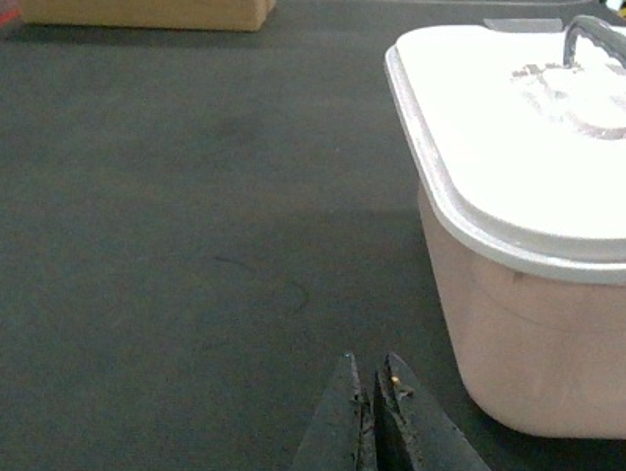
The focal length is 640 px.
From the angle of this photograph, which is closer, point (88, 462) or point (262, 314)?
point (88, 462)

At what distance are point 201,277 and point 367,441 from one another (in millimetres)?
427

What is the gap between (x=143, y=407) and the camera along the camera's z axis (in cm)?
38.4

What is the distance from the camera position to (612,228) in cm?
25.9

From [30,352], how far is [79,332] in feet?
0.110

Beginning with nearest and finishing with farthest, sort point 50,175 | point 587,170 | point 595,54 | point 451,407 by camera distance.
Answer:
point 587,170 < point 451,407 < point 595,54 < point 50,175

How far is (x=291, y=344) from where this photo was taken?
432 millimetres

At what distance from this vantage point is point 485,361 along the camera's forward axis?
0.338 m

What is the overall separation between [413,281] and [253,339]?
139 mm

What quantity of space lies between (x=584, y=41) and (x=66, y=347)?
44.2cm

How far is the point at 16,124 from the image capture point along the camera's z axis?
0.778 meters

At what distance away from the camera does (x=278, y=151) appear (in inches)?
28.26

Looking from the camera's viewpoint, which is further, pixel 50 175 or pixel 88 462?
pixel 50 175

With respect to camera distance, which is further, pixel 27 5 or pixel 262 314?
pixel 27 5

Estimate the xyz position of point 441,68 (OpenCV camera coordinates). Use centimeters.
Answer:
(9.0, -11.7, 44.3)

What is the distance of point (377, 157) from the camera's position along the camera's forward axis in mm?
708

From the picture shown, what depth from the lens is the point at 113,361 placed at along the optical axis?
0.416 m

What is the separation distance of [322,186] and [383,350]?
25.7 cm

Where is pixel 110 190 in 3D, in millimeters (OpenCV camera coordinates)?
(-201, -44, 629)

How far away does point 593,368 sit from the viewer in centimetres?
30.9

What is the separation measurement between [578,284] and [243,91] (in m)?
0.699

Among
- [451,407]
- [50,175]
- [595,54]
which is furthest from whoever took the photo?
[50,175]

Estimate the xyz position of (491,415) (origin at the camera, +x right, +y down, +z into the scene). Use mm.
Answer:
(101, 102, 355)
